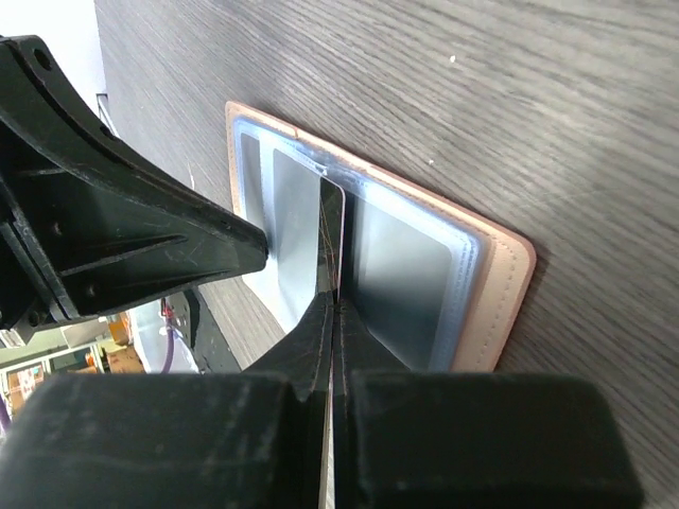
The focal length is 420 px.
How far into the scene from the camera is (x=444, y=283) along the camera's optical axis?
0.375 ft

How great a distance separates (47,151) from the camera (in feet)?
0.434

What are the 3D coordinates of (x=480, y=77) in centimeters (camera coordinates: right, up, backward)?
(3.2, 4.1, -9.5)

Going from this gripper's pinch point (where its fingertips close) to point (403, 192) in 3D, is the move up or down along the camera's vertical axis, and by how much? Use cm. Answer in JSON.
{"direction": "up", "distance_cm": 3.6}

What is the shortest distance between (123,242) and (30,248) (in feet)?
0.101

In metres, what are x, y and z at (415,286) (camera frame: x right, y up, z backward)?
(0.022, -0.010, -0.122)

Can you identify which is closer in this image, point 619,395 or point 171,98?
point 619,395

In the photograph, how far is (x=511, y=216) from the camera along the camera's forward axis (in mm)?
96

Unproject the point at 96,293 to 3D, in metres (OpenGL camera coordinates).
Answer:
(-0.103, -0.016, -0.172)

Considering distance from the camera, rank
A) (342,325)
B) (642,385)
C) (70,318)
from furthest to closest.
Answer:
1. (70,318)
2. (342,325)
3. (642,385)

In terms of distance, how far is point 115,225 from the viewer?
0.162 metres

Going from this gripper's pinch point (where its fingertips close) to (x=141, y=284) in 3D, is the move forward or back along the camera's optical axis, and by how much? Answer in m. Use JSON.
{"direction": "forward", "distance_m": 0.029}

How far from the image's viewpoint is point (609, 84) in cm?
7.4

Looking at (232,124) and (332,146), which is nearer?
(332,146)

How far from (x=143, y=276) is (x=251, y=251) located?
0.047 m

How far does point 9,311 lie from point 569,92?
184mm

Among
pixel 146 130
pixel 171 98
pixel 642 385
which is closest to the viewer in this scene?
pixel 642 385

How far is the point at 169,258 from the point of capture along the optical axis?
0.575ft

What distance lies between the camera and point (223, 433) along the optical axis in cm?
3.1

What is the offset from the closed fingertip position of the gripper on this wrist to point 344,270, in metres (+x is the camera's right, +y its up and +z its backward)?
(0.004, 0.012, 0.000)

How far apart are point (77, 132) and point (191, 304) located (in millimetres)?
229

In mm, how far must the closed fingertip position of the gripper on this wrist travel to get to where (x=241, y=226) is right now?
62

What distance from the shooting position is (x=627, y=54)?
0.233ft

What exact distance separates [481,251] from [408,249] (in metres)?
0.023

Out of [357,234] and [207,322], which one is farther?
[207,322]

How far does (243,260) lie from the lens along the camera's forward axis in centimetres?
18.4

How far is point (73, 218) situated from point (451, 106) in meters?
0.142
